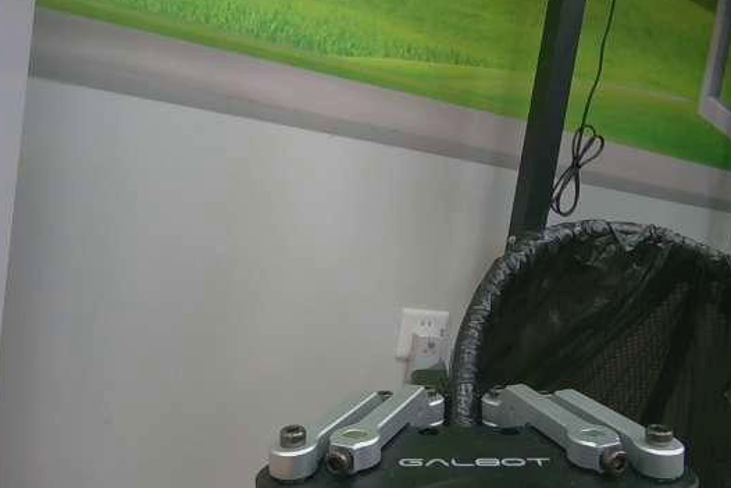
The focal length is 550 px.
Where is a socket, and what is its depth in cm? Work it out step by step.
Location: (431, 323)
Opposite edges: (399, 333), (446, 337)
Apparent span = sqrt((446 - 399)**2 + (337 - 333)**2) = 47 px
Real span ~ 8.0 cm
Depth = focal length * real span / apparent span = 550 * 8.0 / 47 = 93.6 cm
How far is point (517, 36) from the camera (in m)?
0.914
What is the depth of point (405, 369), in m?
0.905
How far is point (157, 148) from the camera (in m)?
0.737
